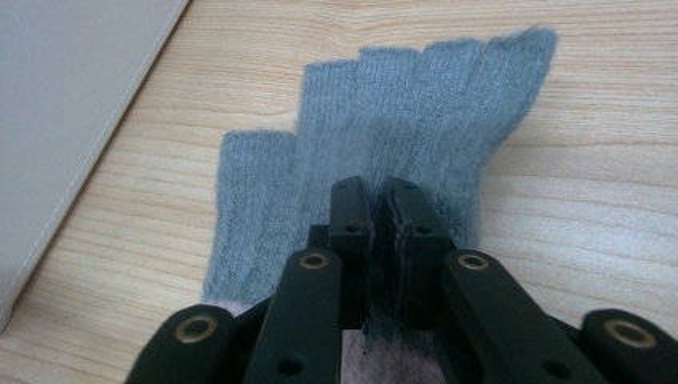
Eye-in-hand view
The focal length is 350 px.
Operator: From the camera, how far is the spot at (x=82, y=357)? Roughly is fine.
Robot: Roughly 12 cm
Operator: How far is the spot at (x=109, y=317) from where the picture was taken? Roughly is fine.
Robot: Roughly 12 cm
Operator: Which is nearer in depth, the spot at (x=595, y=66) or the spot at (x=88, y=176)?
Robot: The spot at (x=595, y=66)
